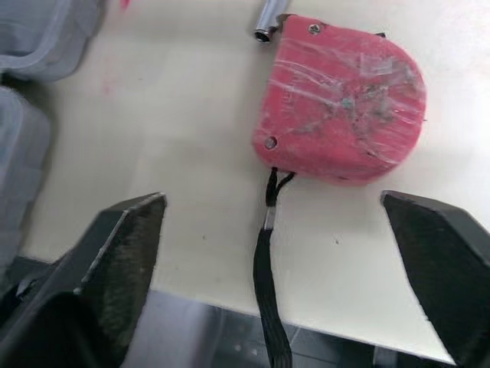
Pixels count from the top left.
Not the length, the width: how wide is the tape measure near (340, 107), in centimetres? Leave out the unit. 5.6
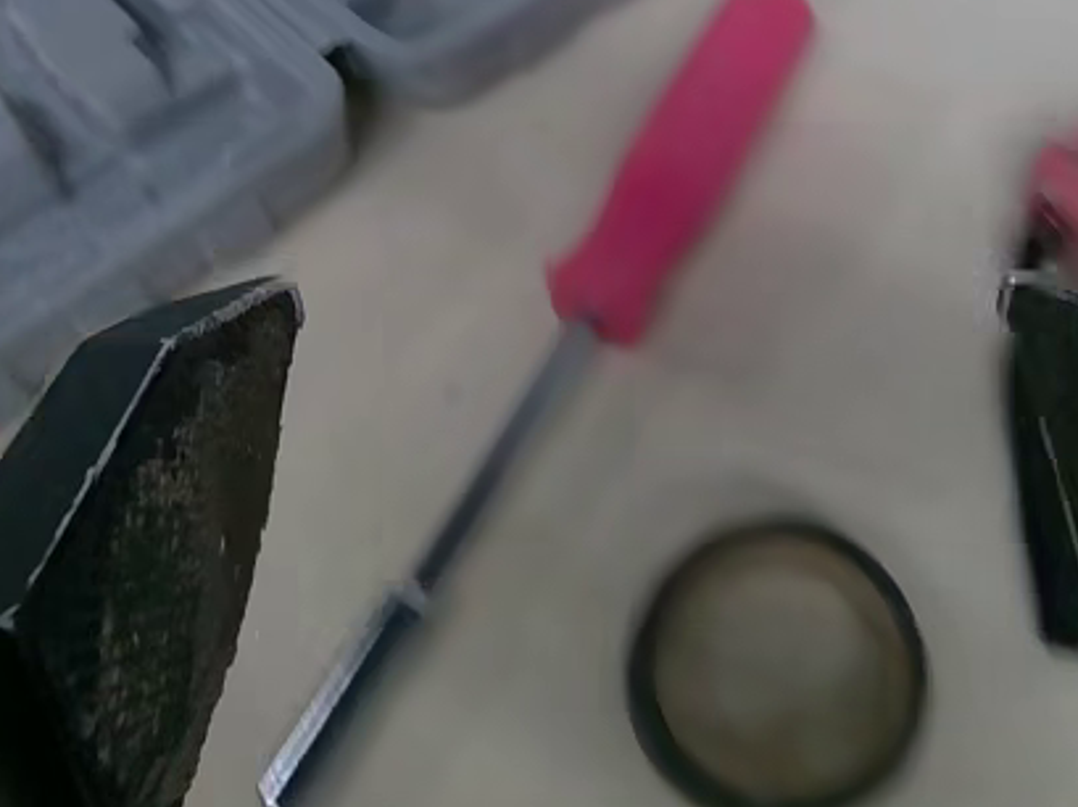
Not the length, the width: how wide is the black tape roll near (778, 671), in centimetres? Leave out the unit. 4.7
